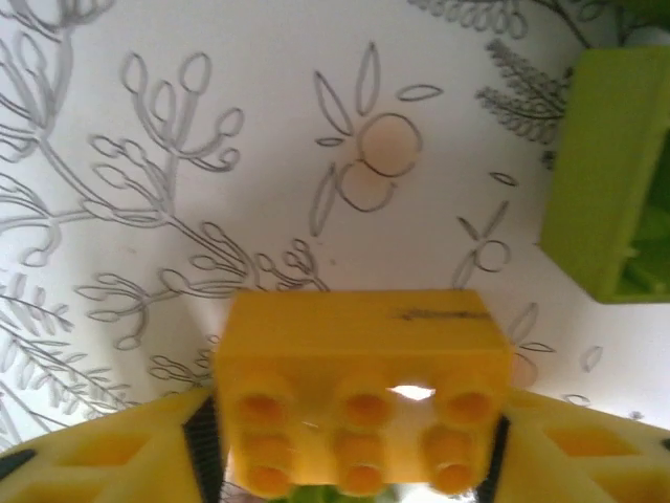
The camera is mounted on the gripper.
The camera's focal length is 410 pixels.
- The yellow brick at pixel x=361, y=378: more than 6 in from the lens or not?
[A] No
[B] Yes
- A
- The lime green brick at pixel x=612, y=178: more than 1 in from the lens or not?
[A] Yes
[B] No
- A
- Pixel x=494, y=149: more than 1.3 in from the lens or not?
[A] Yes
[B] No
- A
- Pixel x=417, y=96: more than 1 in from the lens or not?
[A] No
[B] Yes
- B
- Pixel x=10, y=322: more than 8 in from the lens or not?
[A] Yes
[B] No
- B
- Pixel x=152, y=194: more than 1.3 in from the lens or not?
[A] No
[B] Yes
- B
